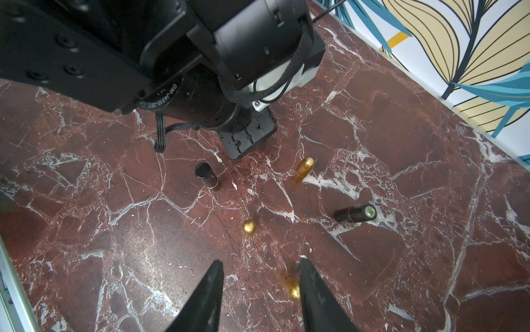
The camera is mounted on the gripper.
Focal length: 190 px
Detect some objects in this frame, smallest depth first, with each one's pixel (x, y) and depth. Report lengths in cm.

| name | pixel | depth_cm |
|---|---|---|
| small gold object | [249, 226] | 21.7 |
| dark cylindrical tube | [363, 213] | 22.0 |
| dark cylindrical tube | [203, 171] | 22.6 |
| small gold object | [307, 165] | 24.7 |

